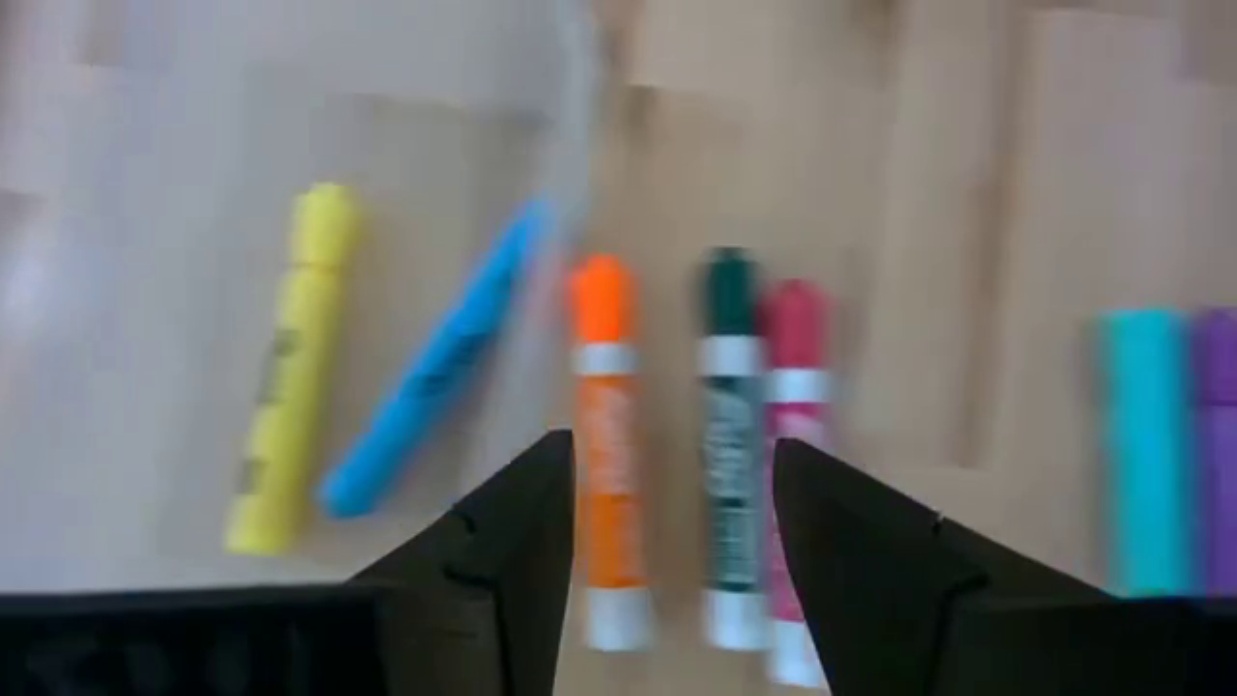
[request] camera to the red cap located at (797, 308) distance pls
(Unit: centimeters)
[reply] About 19.1 centimeters
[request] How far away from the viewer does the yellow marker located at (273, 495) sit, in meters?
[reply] About 0.198 meters
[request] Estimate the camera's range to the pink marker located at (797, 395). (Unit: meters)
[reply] About 0.188 meters
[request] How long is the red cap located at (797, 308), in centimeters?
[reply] About 2.6 centimeters
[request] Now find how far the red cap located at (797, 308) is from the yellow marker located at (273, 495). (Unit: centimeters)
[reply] About 17.5 centimeters
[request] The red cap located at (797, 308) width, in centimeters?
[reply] About 1.9 centimeters
